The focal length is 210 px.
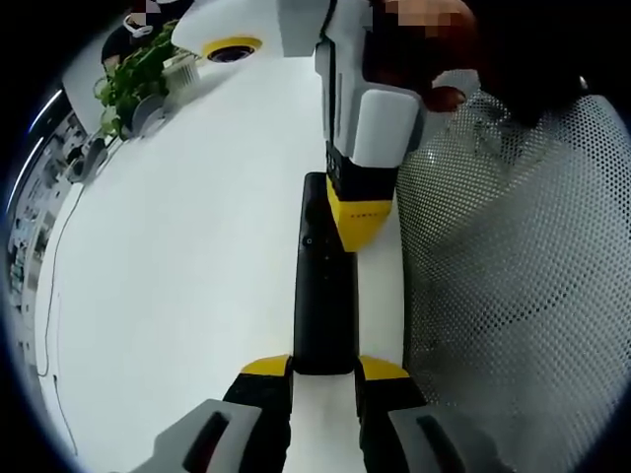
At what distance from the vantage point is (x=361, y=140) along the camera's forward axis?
0.217 feet

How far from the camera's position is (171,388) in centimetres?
10.6

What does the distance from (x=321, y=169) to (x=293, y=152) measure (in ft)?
0.143

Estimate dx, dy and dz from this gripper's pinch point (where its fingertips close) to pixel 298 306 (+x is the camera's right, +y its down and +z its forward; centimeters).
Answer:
(-1.5, -1.6, 0.3)

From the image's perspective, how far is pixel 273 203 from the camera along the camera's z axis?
6.74 inches

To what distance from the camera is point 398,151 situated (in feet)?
0.226

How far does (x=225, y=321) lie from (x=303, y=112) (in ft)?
0.871

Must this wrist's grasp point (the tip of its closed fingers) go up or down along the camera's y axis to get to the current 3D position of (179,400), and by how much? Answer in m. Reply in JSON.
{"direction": "down", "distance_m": 0.067}

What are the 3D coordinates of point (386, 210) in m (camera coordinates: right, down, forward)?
(0.031, -0.021, 0.101)

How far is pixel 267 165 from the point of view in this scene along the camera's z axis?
0.632 feet

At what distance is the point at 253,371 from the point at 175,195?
0.685ft

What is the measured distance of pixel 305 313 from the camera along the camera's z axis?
0.408ft

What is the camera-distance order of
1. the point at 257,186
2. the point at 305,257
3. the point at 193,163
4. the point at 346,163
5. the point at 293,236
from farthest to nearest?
the point at 193,163
the point at 257,186
the point at 293,236
the point at 305,257
the point at 346,163

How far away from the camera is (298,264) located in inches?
5.42

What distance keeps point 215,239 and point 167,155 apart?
21.4 cm

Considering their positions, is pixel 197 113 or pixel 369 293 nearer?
pixel 369 293

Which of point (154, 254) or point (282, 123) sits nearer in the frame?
point (154, 254)

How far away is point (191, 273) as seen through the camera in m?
0.147

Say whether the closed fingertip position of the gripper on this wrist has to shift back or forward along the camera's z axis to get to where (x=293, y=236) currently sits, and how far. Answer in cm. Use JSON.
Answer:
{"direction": "forward", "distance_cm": 3.3}

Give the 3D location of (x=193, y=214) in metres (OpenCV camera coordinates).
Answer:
(-0.129, -0.037, 0.172)

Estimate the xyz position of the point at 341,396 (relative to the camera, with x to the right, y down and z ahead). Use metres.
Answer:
(0.010, 0.092, 0.110)

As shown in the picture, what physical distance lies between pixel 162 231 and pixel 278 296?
149mm

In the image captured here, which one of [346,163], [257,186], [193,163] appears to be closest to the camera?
[346,163]

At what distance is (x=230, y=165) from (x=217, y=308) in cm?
15.3

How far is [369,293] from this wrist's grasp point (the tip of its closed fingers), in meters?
0.042

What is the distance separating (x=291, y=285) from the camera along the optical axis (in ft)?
0.466

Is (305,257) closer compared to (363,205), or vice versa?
(363,205)
